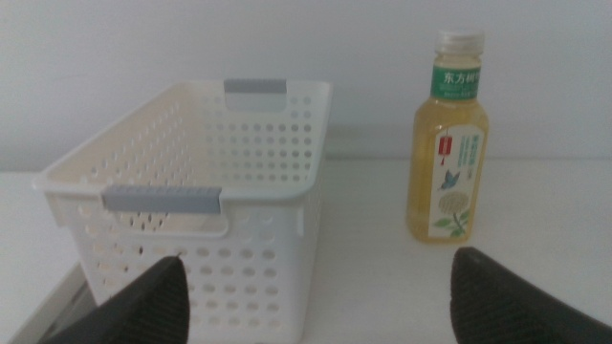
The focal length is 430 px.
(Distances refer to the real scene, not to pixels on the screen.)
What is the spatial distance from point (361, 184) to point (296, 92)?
0.503 feet

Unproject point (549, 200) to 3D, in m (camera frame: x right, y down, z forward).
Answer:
(0.281, 0.031, 0.512)

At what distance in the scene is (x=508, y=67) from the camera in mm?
571

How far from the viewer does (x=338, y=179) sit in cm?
57.9

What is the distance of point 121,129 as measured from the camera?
0.38 metres

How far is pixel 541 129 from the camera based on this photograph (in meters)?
0.61

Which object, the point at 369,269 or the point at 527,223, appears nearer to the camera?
the point at 369,269

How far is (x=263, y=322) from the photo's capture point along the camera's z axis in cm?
32.1

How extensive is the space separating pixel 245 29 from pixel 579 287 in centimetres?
46.7

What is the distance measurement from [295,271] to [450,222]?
19.3 cm

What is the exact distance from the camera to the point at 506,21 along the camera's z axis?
0.54 meters

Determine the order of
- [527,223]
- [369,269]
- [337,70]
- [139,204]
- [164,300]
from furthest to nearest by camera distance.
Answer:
1. [337,70]
2. [527,223]
3. [369,269]
4. [139,204]
5. [164,300]

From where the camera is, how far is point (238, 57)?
0.58 m

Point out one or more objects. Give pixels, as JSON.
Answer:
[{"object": "dustbin", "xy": [191, 182]}]

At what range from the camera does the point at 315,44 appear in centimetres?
57.0

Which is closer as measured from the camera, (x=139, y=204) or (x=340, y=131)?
(x=139, y=204)

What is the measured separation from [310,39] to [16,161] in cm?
50.1

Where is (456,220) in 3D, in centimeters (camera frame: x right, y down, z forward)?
(14.1, 4.5, 41.9)
